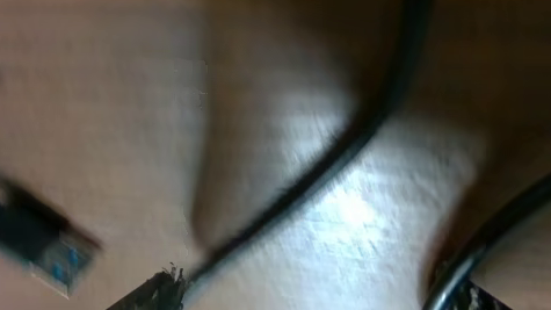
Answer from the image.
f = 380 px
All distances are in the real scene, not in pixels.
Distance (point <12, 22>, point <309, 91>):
6.3 cm
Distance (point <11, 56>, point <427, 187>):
9.5 cm
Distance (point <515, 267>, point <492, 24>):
5.6 cm
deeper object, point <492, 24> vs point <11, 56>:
point <11, 56>
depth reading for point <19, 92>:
9.1 cm
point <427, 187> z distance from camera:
7.8 cm
